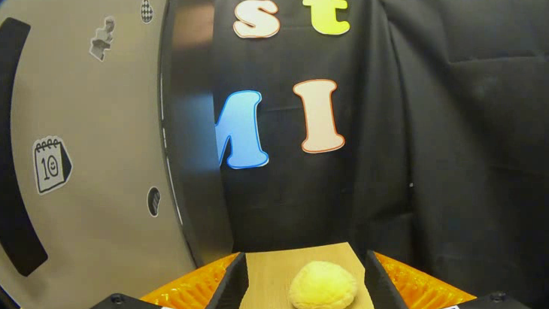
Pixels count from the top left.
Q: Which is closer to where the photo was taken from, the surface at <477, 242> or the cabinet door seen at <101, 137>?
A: the cabinet door seen at <101, 137>
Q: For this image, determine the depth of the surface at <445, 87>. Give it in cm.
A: 58.0 centimeters
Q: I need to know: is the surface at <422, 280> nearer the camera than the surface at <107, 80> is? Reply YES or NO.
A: YES
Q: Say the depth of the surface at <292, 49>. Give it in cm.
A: 79.5 centimeters
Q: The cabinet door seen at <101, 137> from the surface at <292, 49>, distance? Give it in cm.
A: 77.1 centimeters
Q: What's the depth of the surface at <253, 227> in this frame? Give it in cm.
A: 81.8 centimeters
